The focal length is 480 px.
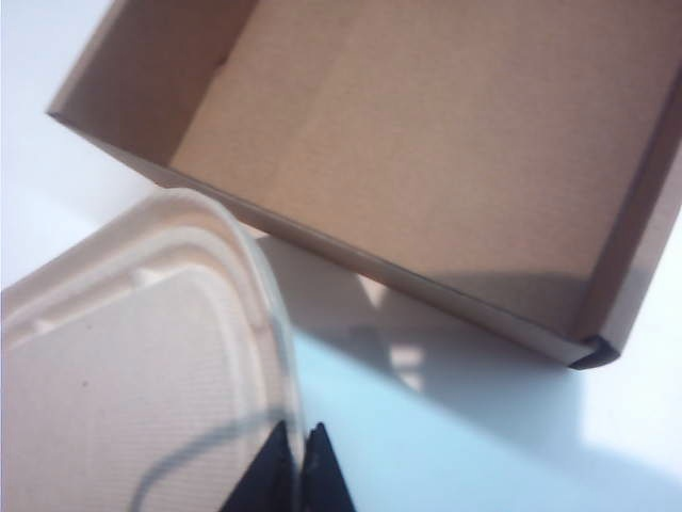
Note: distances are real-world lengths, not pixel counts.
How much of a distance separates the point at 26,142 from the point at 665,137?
316 millimetres

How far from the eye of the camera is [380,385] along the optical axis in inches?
7.13

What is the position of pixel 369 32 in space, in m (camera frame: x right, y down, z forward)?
(0.010, -0.102, 0.224)

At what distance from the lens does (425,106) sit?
0.205 meters

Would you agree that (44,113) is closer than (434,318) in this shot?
No

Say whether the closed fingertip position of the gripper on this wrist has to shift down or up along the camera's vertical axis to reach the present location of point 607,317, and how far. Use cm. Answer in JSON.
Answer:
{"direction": "up", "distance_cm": 2.3}

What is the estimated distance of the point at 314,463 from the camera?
8.4 centimetres

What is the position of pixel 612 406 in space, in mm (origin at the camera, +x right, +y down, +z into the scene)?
(85, 49, 157)

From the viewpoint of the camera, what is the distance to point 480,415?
16.8 cm

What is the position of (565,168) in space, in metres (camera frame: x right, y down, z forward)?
(0.081, -0.032, 0.181)

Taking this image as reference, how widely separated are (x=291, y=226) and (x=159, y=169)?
0.210 ft

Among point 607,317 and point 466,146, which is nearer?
point 607,317

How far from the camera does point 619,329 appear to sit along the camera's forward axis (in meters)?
0.108

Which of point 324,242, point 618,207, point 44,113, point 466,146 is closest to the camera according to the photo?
point 324,242

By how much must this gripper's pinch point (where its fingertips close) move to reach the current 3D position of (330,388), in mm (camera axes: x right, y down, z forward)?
(3, 14, 90)

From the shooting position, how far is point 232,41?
0.241 meters

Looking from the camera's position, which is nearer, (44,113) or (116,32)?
(116,32)

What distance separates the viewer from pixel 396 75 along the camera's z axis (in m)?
0.213

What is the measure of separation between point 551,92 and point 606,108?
0.82 inches

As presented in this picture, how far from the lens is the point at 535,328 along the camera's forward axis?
4.69 inches

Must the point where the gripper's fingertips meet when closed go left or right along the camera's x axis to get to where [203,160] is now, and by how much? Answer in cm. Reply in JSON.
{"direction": "left", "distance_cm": 6.0}

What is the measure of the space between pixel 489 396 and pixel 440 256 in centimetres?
5.3

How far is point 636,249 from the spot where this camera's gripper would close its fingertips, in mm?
87

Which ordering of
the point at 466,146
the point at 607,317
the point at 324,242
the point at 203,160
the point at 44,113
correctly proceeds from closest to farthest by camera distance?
the point at 607,317 < the point at 324,242 < the point at 466,146 < the point at 203,160 < the point at 44,113

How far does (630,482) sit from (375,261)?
10.6cm

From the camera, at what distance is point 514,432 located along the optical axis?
0.537ft

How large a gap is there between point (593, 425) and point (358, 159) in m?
0.132
